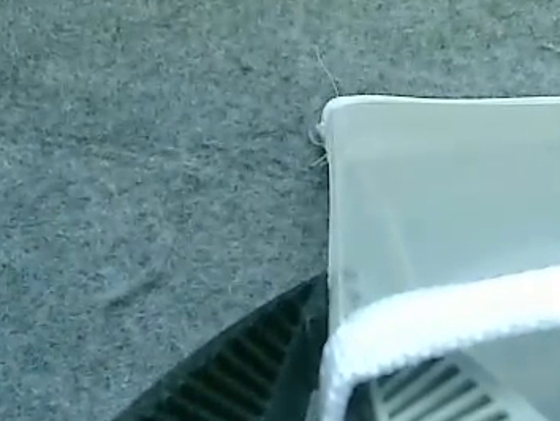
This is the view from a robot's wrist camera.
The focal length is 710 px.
point x=3, y=79 vs point x=481, y=391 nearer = point x=481, y=391
lens-to-point x=236, y=144 distance (millimetres) = 300
lens-to-point x=48, y=358 distance (millimetres) = 309
point x=244, y=106 depth (from camera) (millimetres) = 300
